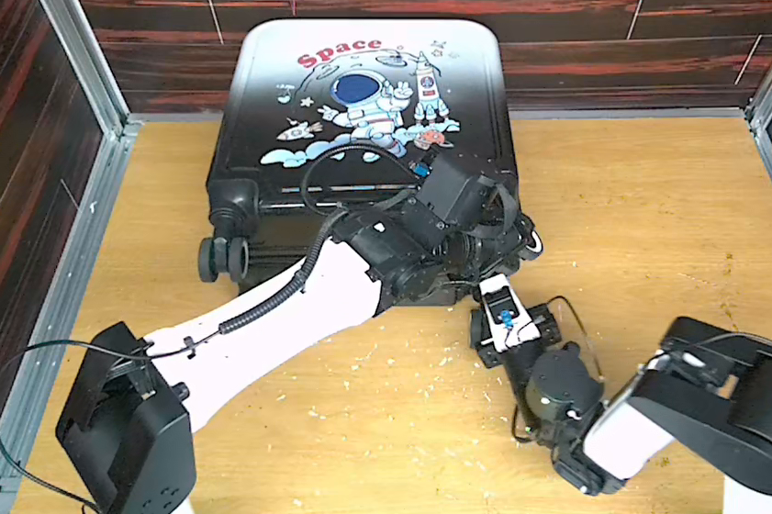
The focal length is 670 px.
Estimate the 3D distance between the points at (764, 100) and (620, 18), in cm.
34.4
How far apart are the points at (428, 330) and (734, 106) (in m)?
0.750
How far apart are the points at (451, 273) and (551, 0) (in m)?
0.570
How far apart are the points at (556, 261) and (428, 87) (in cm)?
34.1
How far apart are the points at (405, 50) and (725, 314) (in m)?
0.602
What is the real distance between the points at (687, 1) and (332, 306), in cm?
81.5
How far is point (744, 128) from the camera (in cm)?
121.9
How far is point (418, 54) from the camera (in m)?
0.972
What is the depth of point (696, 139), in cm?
119.4
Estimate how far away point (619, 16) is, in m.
1.084
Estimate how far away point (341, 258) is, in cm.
54.6
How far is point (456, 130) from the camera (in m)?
0.863
